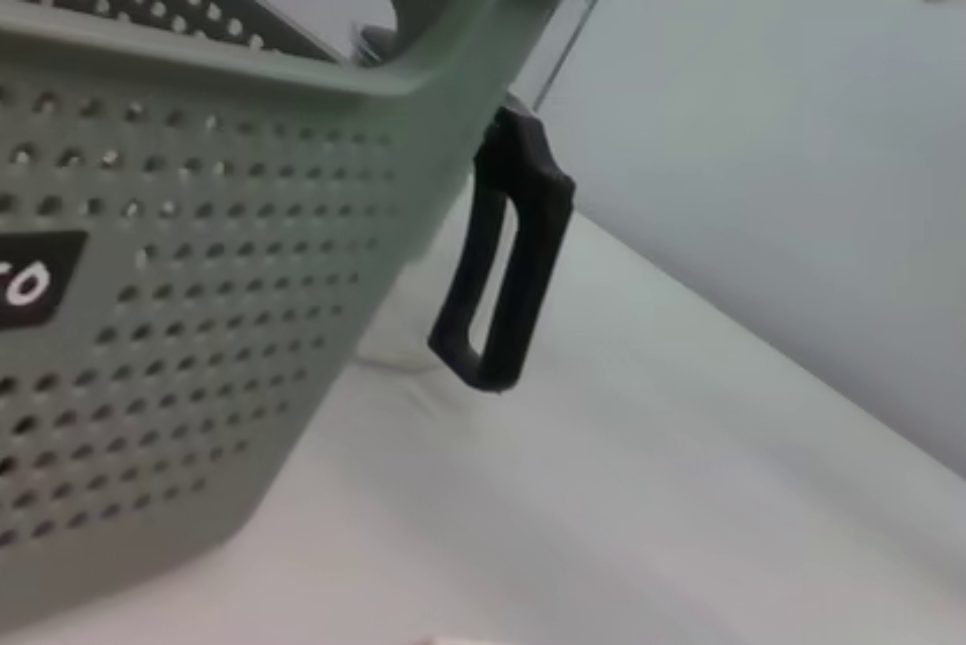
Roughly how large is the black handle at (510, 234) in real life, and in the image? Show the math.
True span ≈ 10.9 cm
Opposite edges: (471, 388), (539, 121)
Span in pixels = √((539 − 471)² + (388 − 121)²) = 276 px
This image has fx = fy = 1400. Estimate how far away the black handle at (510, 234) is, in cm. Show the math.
Depth = focal length × true span / span in pixels = 1400 × 10.9 / 276 = 55.3 cm
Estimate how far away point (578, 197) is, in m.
1.007
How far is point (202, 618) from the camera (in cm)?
37.2
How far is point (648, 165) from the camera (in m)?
0.988
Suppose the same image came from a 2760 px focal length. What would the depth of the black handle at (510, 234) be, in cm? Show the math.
Depth = focal length × true span / span in pixels = 2760 × 10.9 / 276 = 109.0 cm
